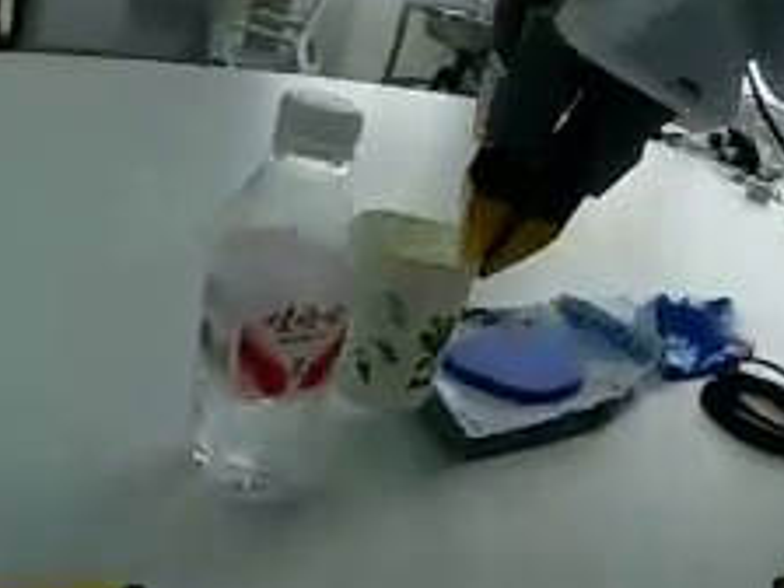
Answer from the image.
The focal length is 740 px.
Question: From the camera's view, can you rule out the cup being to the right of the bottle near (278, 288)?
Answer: no

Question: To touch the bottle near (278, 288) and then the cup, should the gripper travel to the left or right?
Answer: right

